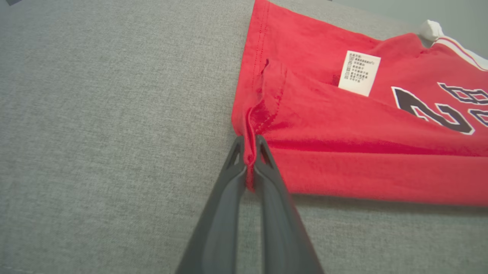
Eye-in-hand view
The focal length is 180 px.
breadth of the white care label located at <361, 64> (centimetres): 2.7
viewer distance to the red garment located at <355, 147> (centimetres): 12.1
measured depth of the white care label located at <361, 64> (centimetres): 14.6
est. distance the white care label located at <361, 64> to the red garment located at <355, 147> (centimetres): 7.3
